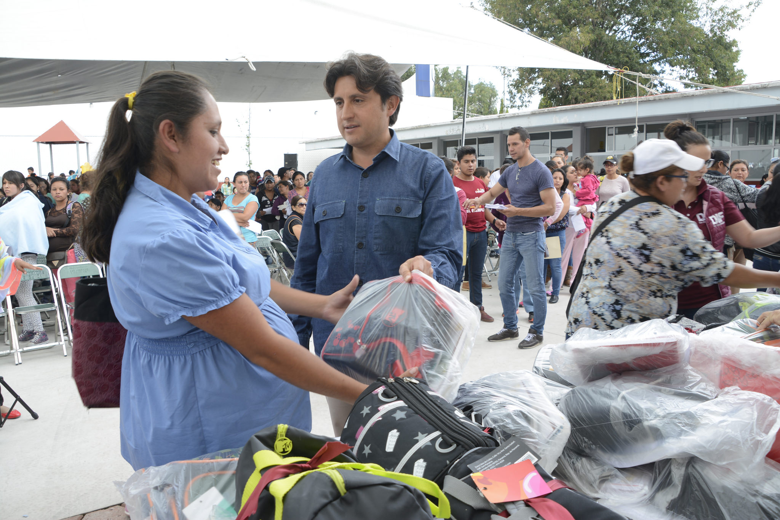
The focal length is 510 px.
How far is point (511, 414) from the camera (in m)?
1.340
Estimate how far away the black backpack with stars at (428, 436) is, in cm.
111.0
